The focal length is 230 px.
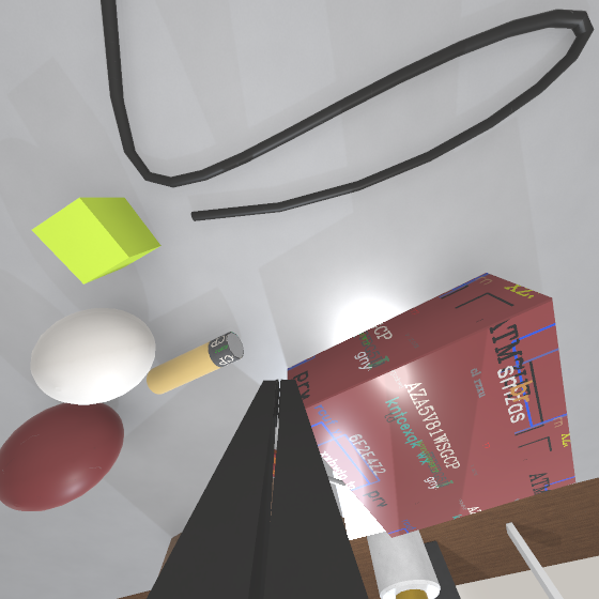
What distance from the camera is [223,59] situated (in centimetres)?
11.2

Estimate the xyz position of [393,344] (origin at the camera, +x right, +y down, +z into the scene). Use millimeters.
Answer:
(61, 29, 149)

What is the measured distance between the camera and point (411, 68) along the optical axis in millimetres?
111

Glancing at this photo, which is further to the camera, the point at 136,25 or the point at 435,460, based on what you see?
the point at 435,460

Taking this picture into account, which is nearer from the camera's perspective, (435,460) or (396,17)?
(396,17)

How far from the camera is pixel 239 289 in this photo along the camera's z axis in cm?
16.0

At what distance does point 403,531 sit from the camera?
0.692 ft

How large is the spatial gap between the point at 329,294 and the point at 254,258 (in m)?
0.058

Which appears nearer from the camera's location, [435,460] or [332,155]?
[332,155]

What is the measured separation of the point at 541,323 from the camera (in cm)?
12.4

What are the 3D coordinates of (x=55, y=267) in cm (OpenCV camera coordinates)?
(-16.0, -2.1, 15.0)

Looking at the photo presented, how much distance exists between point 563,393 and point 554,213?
114 millimetres

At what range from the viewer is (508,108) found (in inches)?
4.67

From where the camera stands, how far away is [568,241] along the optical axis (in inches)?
6.02

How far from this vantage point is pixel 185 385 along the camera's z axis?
19.3cm

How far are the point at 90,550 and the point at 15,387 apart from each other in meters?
0.280

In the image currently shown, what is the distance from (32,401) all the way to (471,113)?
1.235 feet
